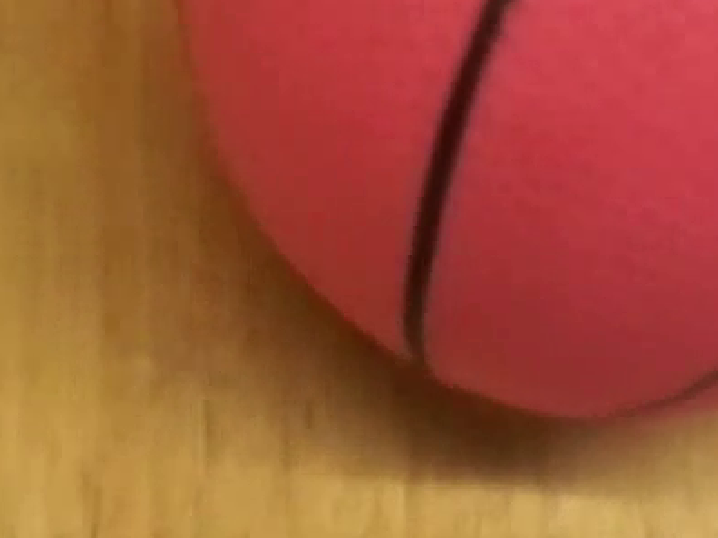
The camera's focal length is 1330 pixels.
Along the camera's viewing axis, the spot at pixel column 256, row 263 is 23 centimetres out.
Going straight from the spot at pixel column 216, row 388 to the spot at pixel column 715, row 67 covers 11 centimetres.
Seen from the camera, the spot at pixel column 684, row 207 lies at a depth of 14 centimetres.
